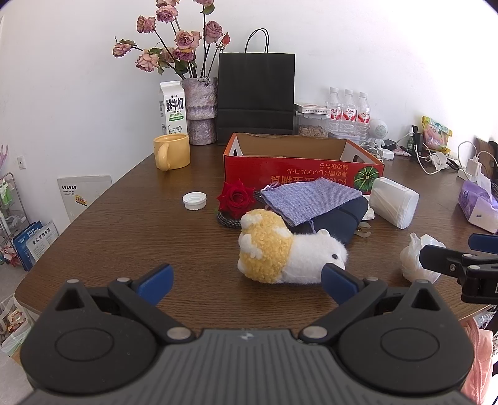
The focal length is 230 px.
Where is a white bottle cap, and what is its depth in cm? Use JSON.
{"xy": [194, 200], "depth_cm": 38.5}
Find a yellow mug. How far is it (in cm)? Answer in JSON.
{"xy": [171, 149], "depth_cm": 53.9}
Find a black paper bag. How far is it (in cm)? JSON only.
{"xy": [255, 83], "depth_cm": 68.1}
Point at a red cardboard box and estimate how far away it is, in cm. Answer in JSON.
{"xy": [261, 160], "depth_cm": 41.8}
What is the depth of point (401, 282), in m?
0.236
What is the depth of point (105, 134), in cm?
87.5
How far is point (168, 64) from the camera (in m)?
0.621
